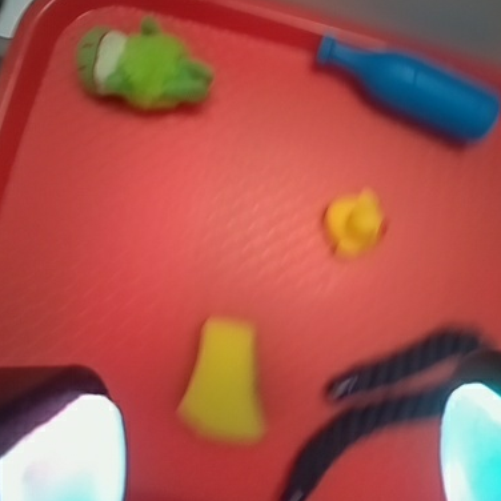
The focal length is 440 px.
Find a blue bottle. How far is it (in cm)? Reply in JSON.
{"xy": [411, 88], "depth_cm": 25.2}
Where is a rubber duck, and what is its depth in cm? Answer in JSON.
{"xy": [355, 221], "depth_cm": 24.4}
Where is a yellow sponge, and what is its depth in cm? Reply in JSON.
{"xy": [223, 377], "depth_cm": 22.0}
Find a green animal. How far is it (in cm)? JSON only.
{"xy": [141, 65], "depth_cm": 23.1}
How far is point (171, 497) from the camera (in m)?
0.237
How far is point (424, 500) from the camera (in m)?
0.250
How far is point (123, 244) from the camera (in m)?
0.249
